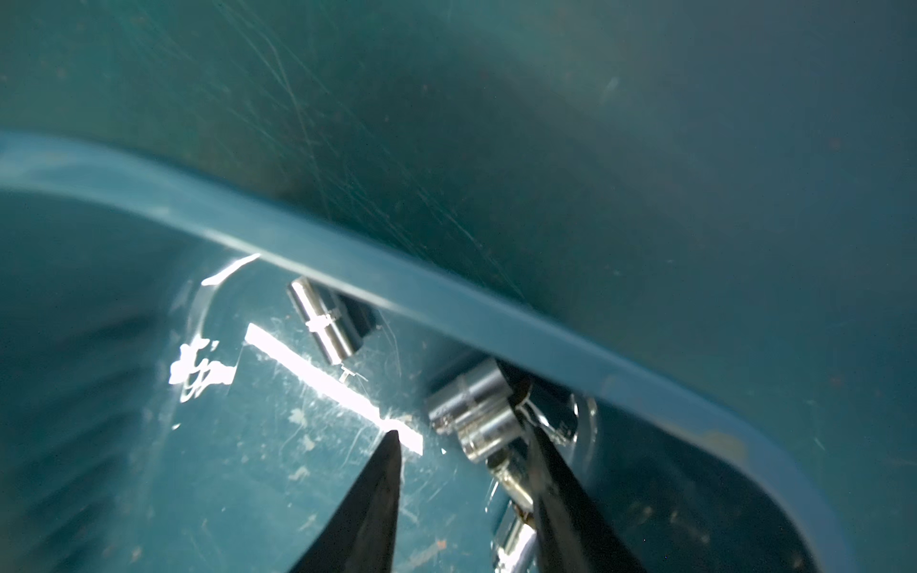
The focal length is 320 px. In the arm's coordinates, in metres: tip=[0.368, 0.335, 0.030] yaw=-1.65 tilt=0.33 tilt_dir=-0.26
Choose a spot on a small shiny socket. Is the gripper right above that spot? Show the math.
Small shiny socket: at (323, 311)
Going straight down, the gripper lands at: (457, 448)
Error right in the picture ≈ -0.039 m
Error up in the picture ≈ 0.041 m
Picture right, in the arm's axes = (cos(yaw), sin(yaw)) = (cos(-1.65), sin(-1.65)) = (-0.079, -0.997)
Picture up, in the arm's axes = (-sin(yaw), cos(yaw)) = (0.997, -0.079)
Move = error right × picture right + error up × picture up = -0.039 × (-0.079, -0.997) + 0.041 × (0.997, -0.079) = (0.044, 0.036) m
Goal = tip + move = (0.368, 0.335) + (0.044, 0.036) = (0.412, 0.371) m
Length of the move = √(0.044² + 0.036²) = 0.057 m
Lined up (within 0.02 m)? 0.057 ≥ 0.02, so no
